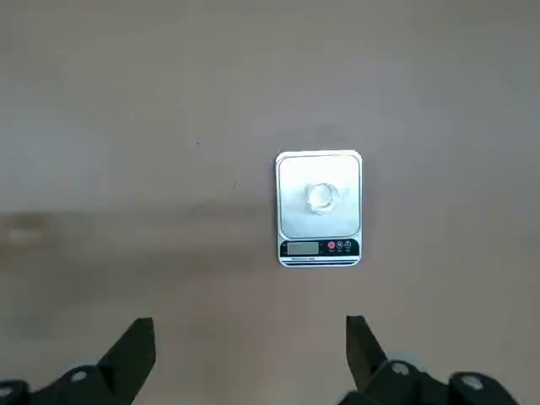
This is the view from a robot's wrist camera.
Input: Please work out how wide the white electronic scale is.
(1) 0.074 meters
(2) 0.143 meters
Output: 2
Input: Can you tell how far the white electronic scale is from the camera?
(1) 0.843 meters
(2) 0.561 meters
Output: 2
